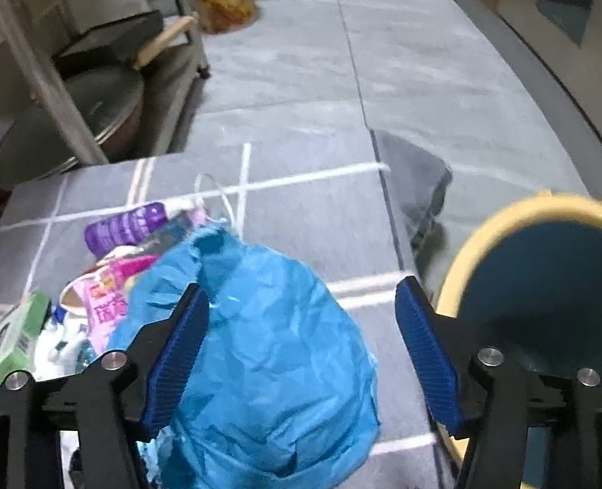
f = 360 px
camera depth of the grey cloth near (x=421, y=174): 406mm.
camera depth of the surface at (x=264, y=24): 1035mm.
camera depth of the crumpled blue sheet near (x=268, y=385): 190mm.
